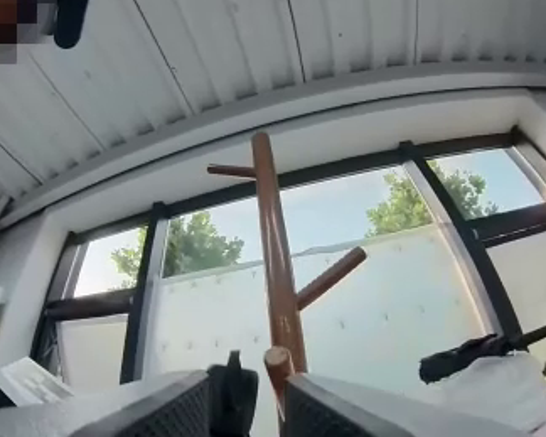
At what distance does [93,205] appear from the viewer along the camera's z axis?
1.642 m

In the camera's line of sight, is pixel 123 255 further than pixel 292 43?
Yes

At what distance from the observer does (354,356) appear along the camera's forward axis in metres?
0.948

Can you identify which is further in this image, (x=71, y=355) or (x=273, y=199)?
(x=71, y=355)

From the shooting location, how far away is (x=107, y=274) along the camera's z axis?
5.152 ft

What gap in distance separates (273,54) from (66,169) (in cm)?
178.3

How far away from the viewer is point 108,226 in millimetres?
1799

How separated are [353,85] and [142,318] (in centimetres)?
175.9

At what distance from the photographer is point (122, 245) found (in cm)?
170.6

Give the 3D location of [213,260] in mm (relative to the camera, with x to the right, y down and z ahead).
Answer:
(-346, 241, 1426)

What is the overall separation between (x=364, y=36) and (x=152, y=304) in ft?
6.498

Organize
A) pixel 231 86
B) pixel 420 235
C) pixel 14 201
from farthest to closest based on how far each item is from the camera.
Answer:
pixel 14 201
pixel 231 86
pixel 420 235

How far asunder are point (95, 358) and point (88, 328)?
0.230m

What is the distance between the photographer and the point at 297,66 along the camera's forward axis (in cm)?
144.9

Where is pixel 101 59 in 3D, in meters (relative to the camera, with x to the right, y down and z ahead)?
(-0.964, -0.963, 1.202)

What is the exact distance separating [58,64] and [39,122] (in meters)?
0.495

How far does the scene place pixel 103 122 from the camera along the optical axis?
1.496 metres

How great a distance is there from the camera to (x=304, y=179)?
5.372 feet

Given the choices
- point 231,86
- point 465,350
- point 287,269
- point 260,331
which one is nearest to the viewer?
point 287,269

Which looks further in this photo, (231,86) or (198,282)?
(231,86)

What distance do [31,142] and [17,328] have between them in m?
1.373

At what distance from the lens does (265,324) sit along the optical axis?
1.116 m

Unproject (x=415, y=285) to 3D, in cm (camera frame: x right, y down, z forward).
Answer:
(66.6, 29.6, 108.2)
